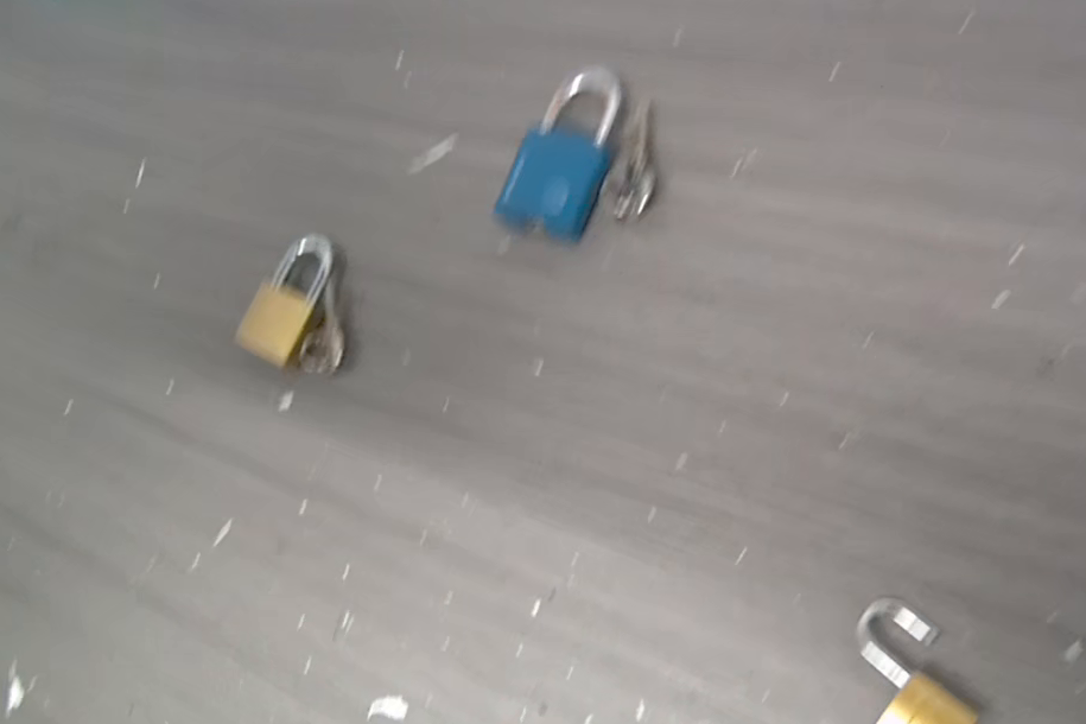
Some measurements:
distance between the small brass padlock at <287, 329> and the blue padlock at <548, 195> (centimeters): 13
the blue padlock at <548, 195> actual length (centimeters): 7
